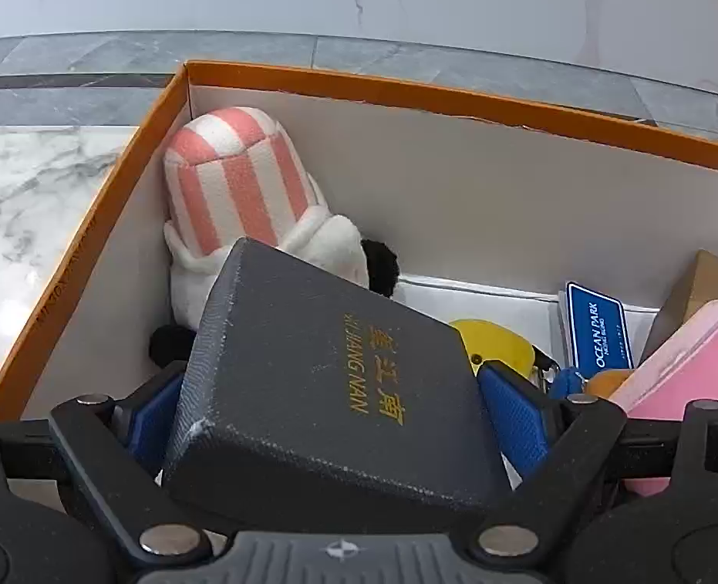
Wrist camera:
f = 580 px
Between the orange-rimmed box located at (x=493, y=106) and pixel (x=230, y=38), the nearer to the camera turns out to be the orange-rimmed box located at (x=493, y=106).
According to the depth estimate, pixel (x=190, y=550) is 63 mm from the camera.
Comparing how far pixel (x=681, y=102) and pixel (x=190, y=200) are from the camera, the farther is pixel (x=681, y=102).
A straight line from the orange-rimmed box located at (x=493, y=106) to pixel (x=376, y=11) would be 1102 mm long.
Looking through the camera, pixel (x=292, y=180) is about 202 mm away.
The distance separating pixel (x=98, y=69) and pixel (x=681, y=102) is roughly 1370 mm.
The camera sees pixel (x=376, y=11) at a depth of 1164 mm.
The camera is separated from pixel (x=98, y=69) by 1096 mm.
